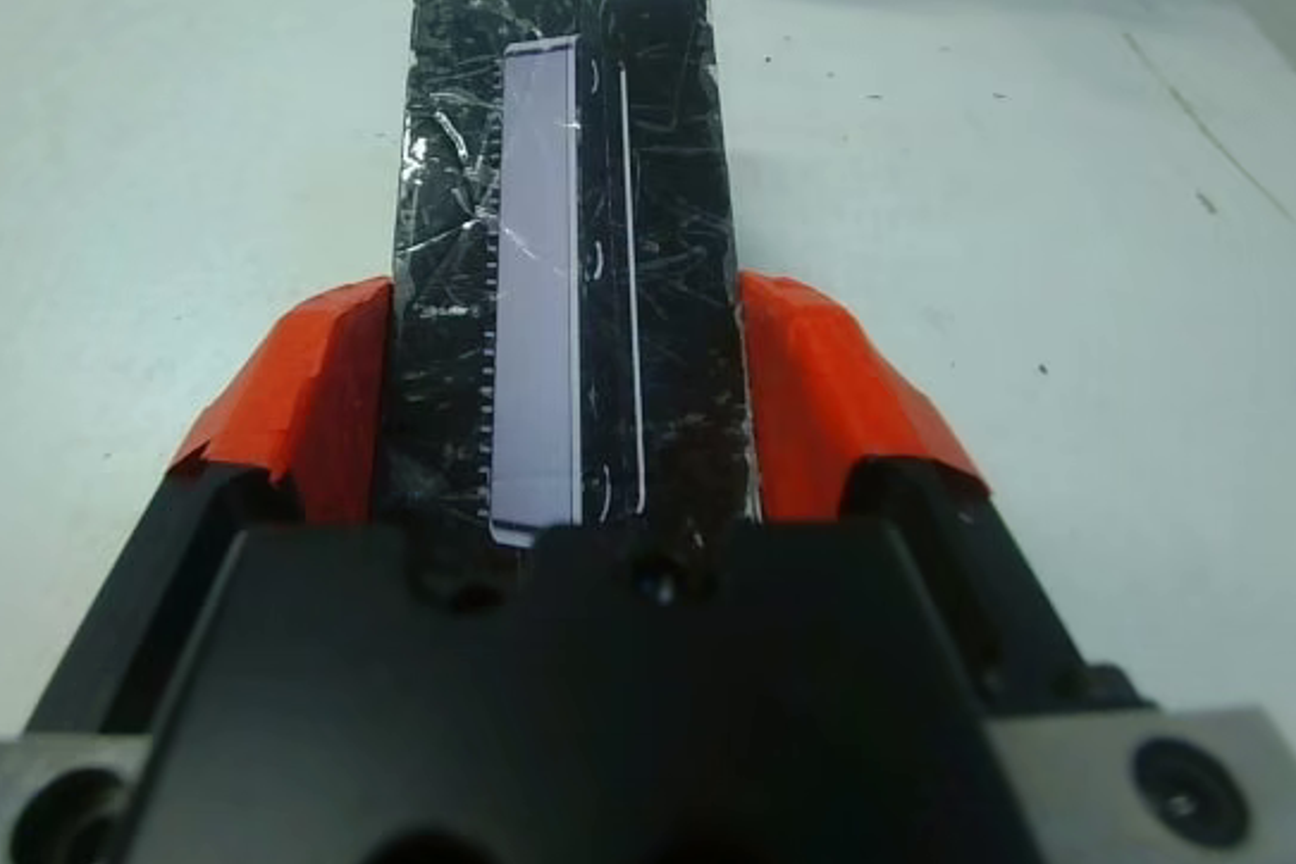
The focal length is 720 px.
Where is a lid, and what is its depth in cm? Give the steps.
Pixel: (562, 220)
Edge pixels: (395, 267), (736, 267)
Span in pixels = 736 - 395 = 341 px
Real span: about 5.8 cm
Distance from the camera = focal length * real span / span in pixels = 720 * 5.8 / 341 = 12.2 cm
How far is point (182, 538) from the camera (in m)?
0.069
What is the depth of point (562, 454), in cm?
10.9
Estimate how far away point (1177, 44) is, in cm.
23.1
